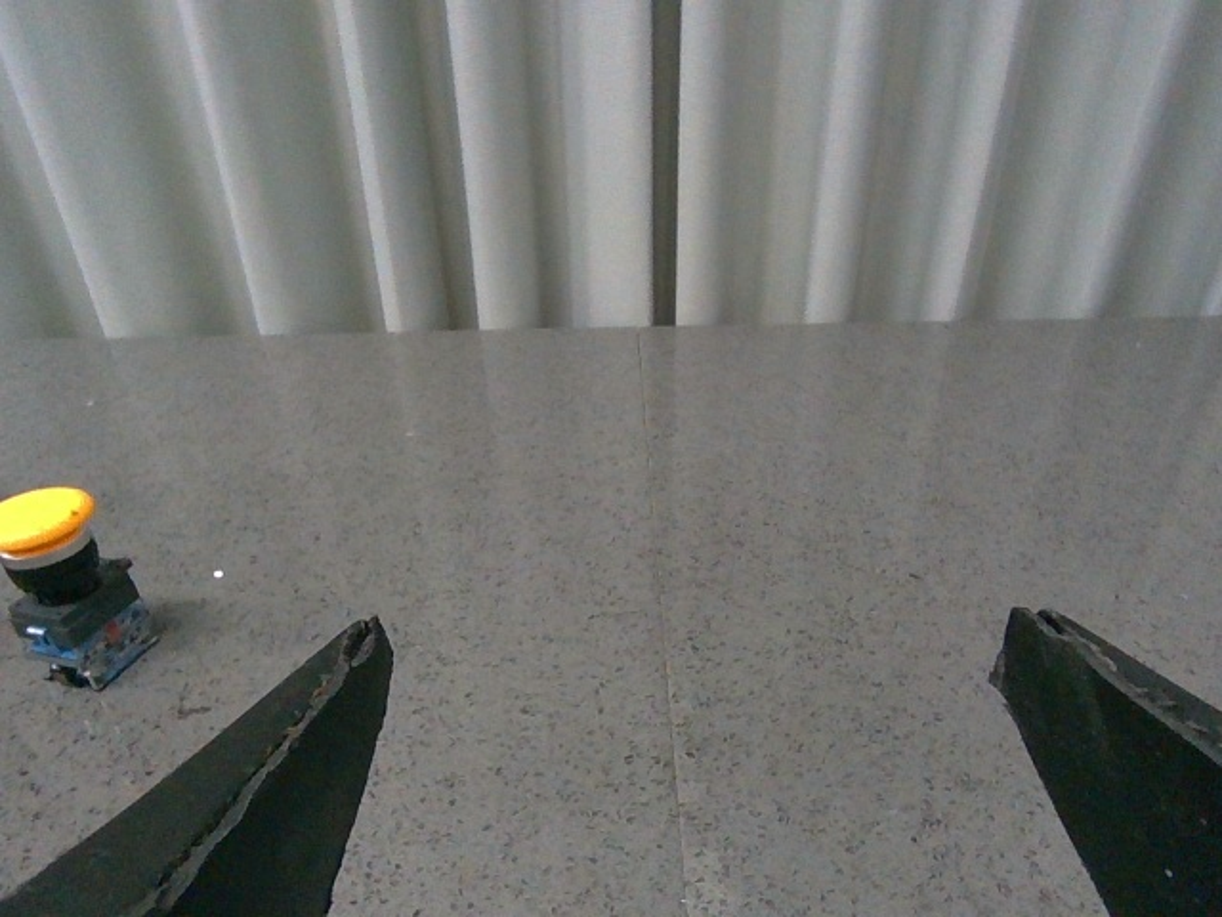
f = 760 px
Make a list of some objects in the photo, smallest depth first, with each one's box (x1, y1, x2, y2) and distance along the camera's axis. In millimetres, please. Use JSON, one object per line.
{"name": "small bottle with orange cap", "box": [0, 487, 157, 690], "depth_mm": 288}
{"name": "white curtain", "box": [0, 0, 1222, 336], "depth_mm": 637}

